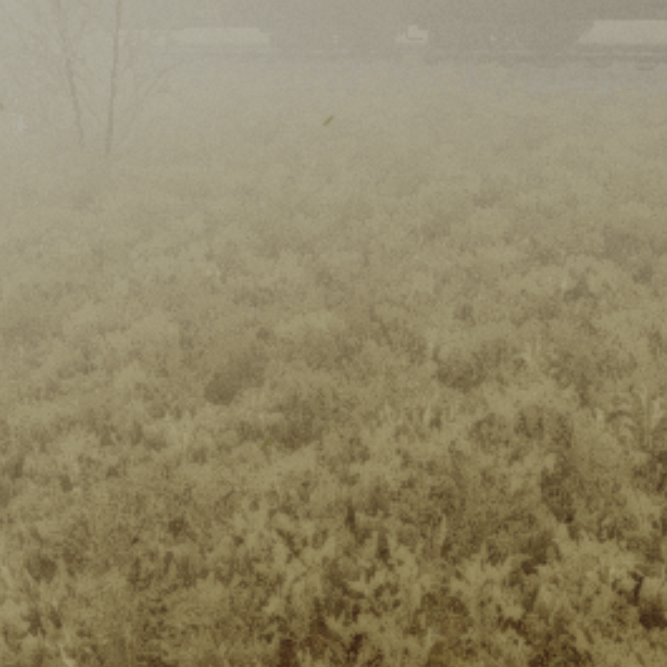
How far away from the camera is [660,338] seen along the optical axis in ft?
26.6

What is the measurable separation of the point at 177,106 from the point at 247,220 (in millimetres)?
10326

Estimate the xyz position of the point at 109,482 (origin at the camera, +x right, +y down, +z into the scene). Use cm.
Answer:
(-176, 111, 642)

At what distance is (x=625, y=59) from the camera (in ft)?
59.7

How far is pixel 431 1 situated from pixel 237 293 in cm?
1250

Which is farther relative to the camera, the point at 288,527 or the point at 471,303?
the point at 471,303

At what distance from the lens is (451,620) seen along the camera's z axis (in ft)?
18.7

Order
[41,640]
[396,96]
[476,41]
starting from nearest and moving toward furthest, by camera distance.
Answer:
[41,640], [396,96], [476,41]

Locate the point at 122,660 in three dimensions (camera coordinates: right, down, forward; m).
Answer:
(-1.36, 2.00, 5.43)

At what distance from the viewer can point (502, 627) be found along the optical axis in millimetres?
5671

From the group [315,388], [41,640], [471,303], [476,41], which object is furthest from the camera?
[476,41]

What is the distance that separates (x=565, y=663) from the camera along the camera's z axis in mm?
5435

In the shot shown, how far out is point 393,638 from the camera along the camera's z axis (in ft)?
15.8

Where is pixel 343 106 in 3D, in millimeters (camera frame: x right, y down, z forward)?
(224, -5383, 18420)

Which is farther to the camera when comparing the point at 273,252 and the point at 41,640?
the point at 273,252

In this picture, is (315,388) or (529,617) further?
(315,388)

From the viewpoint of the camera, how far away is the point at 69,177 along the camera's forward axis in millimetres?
13310

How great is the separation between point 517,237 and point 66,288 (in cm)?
568

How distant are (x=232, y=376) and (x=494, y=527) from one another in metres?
3.10

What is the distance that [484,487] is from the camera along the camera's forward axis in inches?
253

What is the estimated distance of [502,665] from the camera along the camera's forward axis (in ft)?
17.3

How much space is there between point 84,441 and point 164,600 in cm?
178

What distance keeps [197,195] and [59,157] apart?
13.2ft
